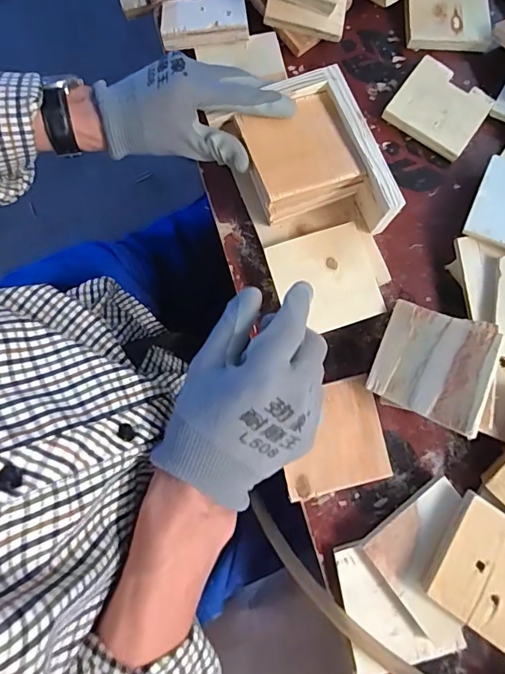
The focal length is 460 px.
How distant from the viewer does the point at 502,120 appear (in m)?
0.421

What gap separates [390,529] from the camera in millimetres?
425

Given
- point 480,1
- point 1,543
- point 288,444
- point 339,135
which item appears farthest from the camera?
point 480,1

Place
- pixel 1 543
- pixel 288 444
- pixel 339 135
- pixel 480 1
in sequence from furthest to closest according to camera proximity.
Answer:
pixel 480 1
pixel 339 135
pixel 288 444
pixel 1 543

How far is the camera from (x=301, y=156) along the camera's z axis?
35.9cm

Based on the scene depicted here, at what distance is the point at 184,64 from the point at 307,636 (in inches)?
31.74

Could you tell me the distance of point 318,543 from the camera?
0.447 meters

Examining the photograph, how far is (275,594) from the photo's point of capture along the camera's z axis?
88.6 centimetres

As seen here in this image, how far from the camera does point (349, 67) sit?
44.3 cm

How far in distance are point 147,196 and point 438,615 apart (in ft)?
3.253

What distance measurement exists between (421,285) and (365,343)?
80mm

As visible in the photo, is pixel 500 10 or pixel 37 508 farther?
pixel 500 10

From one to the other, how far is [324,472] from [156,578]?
0.160 m

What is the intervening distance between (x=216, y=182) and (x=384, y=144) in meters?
0.183

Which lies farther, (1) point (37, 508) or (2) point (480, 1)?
(2) point (480, 1)

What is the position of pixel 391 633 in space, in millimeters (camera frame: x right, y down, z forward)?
(118, 221, 434)

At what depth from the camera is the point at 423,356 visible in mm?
391

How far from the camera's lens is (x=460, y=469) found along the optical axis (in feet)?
1.436

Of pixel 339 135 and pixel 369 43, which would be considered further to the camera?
pixel 369 43

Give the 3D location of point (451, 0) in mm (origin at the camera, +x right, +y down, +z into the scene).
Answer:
(224, -376, 416)

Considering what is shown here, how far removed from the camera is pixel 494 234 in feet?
1.316

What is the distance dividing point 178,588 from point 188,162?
0.938 m

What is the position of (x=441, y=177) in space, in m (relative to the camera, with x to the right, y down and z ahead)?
(0.200, -0.172, 0.438)
